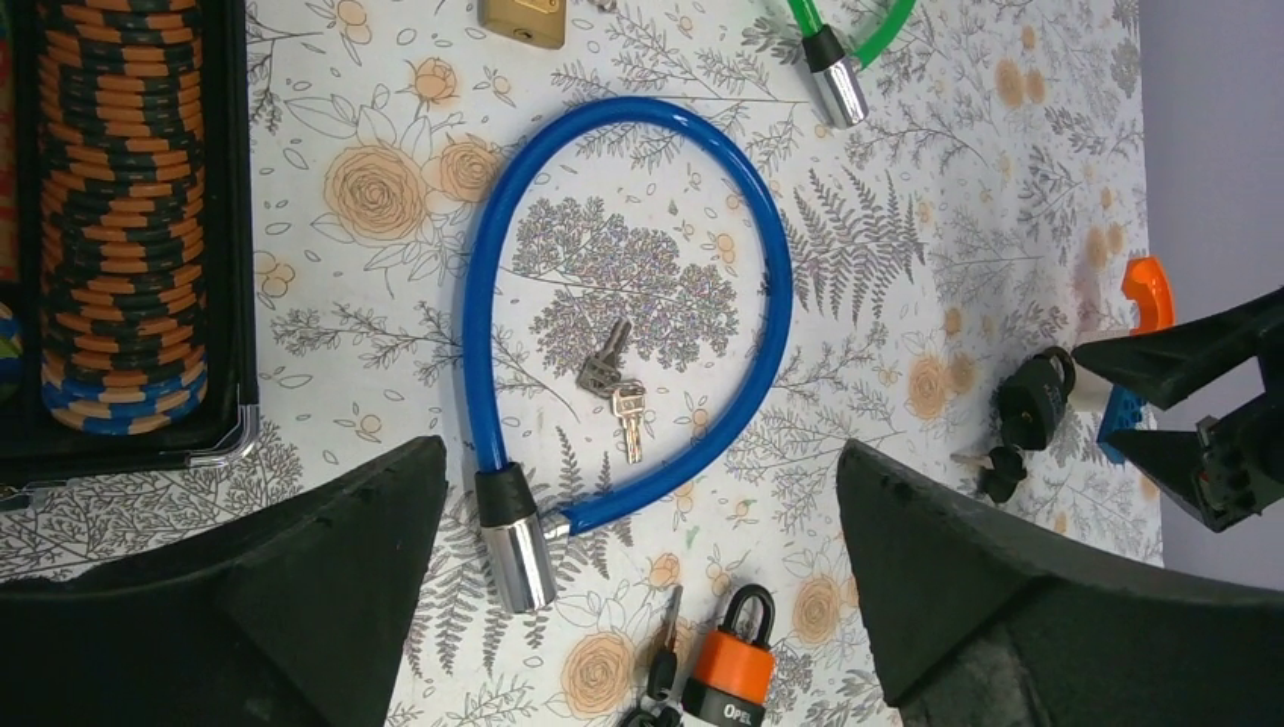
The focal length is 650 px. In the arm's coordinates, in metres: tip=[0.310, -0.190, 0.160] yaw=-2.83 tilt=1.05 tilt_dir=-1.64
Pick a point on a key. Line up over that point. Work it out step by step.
Key: pixel (630, 393)
Spot straight below the gripper: (448, 432)
Offset right in the picture ≈ 0.086 m
Offset up in the picture ≈ 0.017 m
Picture right, in the arm's axes = (cos(yaw), sin(yaw)) = (cos(-2.83), sin(-2.83)) = (-0.952, -0.307)
Picture up, in the arm's axes = (-sin(yaw), cos(yaw)) = (0.307, -0.952)
Move = offset right × picture right + offset up × picture up = 0.086 × (-0.952, -0.307) + 0.017 × (0.307, -0.952) = (-0.077, -0.043) m
Goal = tip + move = (0.310, -0.190) + (-0.077, -0.043) = (0.233, -0.233) m
Length of the move = √((-0.077)² + (-0.043)²) = 0.088 m
Lined up before the move (within 0.02 m)? 0.088 ≥ 0.02, so no
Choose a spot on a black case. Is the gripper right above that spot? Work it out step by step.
Black case: pixel (50, 453)
Spot straight below the gripper: (448, 432)
Offset right in the picture ≈ -0.121 m
Offset up in the picture ≈ -0.003 m
Picture right, in the arm's axes = (cos(yaw), sin(yaw)) = (cos(-2.83), sin(-2.83)) = (-0.952, -0.307)
Picture up, in the arm's axes = (-sin(yaw), cos(yaw)) = (0.307, -0.952)
Move = offset right × picture right + offset up × picture up = -0.121 × (-0.952, -0.307) + (-0.003) × (0.307, -0.952) = (0.114, 0.040) m
Goal = tip + move = (0.310, -0.190) + (0.114, 0.040) = (0.424, -0.150) m
Length of the move = √(0.114² + 0.040²) = 0.121 m
Lined up (within 0.02 m)? 0.121 ≥ 0.02, so no
